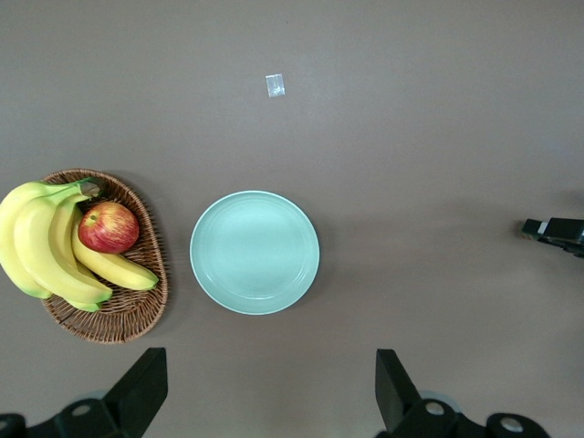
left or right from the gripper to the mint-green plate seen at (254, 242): Left.
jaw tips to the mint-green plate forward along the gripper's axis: 39.3 cm.
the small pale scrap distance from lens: 51.1 cm.
